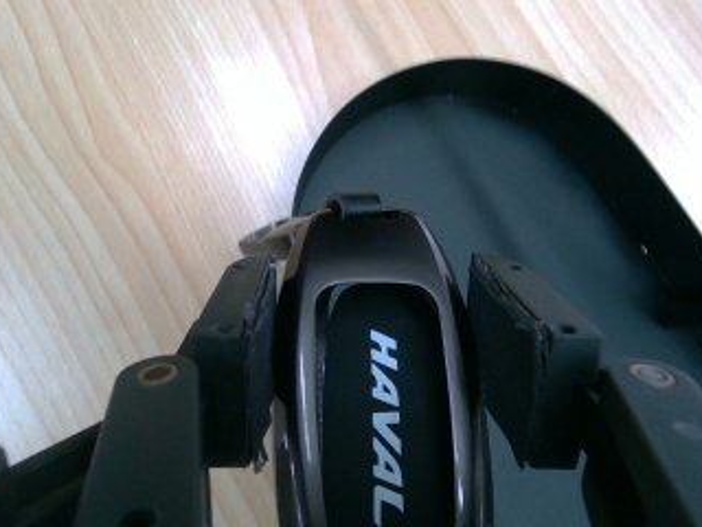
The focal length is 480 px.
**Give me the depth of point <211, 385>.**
6.9 cm

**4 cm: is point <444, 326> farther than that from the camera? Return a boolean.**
True

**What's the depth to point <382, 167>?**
21.7 cm

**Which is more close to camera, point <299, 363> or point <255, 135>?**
Point <299, 363>

